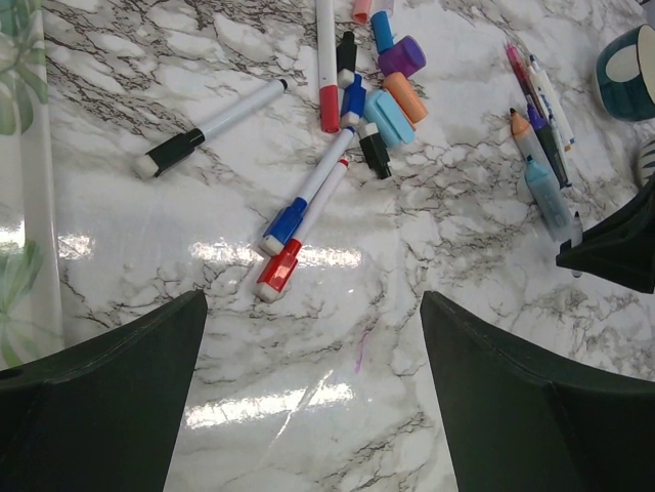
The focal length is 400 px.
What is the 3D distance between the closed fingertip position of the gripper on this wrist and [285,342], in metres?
0.107

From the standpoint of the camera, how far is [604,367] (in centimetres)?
46.6

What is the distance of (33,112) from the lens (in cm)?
17.6

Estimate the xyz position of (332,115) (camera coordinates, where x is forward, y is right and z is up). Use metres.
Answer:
(0.274, 0.001, 0.093)

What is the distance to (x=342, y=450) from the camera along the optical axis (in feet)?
0.857

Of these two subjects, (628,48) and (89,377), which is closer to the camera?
(89,377)

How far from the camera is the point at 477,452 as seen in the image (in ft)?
0.315

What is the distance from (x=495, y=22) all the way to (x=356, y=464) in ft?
1.450

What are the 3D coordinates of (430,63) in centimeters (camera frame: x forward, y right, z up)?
(35.2, 8.8, 16.6)

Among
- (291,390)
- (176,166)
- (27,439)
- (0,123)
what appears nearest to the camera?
(27,439)

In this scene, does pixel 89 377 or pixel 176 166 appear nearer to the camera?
pixel 89 377

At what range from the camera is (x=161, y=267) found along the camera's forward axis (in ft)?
0.697

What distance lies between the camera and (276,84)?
9.96 inches

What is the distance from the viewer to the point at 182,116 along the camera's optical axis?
227 millimetres

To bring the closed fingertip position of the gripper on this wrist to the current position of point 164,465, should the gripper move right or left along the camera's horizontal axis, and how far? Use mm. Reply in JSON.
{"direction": "left", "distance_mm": 42}

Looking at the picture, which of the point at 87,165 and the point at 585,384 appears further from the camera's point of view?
the point at 87,165

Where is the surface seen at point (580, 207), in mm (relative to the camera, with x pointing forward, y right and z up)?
(477, 301, 52)

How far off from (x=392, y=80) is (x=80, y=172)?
218 millimetres

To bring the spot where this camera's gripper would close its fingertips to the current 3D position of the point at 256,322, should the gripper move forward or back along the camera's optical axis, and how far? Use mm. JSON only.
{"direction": "forward", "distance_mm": 89}

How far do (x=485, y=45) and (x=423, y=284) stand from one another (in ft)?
0.864

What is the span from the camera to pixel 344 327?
0.272m

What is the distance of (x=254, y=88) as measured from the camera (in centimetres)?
25.4

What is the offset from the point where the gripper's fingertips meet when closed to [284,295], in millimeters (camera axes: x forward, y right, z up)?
(101, -22, -9)

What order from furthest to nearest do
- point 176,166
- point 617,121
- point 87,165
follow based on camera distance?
point 617,121, point 176,166, point 87,165

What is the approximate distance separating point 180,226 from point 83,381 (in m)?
0.153

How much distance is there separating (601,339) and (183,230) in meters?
0.486

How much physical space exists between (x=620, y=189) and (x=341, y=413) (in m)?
0.521
